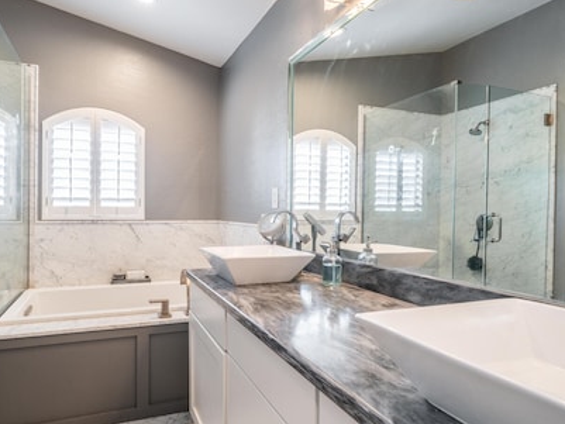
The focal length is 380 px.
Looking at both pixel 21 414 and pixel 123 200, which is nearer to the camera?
pixel 21 414

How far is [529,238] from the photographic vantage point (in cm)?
100

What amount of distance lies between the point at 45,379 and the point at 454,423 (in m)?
2.07

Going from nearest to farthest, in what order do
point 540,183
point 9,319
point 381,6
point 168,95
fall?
point 540,183 < point 381,6 < point 9,319 < point 168,95

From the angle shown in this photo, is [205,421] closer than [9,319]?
Yes

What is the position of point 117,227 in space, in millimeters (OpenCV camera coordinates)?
(-1441, 135, 3150)

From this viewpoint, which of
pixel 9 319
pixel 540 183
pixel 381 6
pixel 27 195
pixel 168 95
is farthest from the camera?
pixel 168 95

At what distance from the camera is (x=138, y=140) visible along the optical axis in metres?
3.23

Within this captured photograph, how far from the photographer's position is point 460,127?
120cm

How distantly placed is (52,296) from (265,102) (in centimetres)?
219

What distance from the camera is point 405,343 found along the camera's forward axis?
57cm

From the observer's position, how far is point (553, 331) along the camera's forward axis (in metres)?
0.81

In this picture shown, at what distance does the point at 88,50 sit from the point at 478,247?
325cm

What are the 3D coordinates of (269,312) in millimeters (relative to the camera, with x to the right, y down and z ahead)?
(-44, 300, 1142)

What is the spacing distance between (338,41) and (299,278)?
1130 mm

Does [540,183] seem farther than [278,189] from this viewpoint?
No

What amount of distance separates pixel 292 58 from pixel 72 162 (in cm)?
203

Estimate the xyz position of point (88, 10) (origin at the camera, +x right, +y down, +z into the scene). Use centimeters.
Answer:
(-157, -163, 287)

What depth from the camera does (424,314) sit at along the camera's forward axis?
0.80 m

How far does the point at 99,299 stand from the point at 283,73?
7.29 ft

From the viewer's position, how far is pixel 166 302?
85.5 inches

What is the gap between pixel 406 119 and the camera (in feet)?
4.69

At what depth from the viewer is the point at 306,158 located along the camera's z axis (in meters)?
2.06
